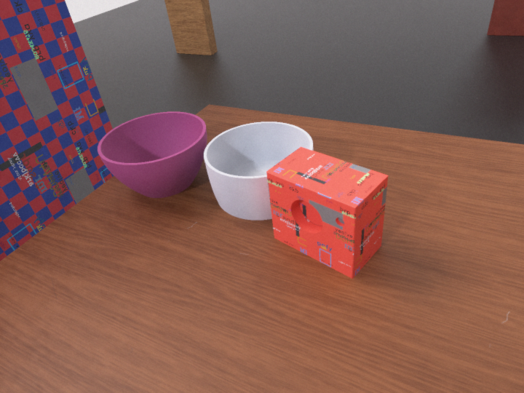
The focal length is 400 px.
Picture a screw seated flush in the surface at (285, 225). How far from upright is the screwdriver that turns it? 90°
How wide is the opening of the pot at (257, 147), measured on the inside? 3.8 inches
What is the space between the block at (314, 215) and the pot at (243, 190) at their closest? 0.2 inches
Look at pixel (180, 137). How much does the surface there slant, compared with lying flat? 67°
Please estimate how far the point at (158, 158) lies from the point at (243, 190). 6.2 inches
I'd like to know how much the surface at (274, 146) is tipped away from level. 86°
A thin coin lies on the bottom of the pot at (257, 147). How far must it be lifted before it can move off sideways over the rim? 1.7 inches
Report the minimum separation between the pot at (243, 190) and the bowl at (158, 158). 0.2 inches
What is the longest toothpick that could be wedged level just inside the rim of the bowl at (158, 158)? 4.0 inches
